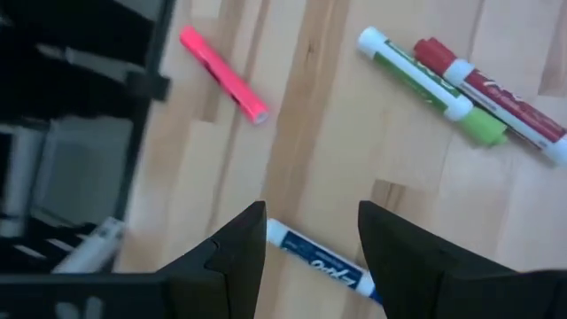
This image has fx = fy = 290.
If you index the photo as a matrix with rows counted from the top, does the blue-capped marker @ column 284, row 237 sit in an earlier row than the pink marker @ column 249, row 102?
no
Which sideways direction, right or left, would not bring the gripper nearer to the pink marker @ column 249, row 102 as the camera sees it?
right
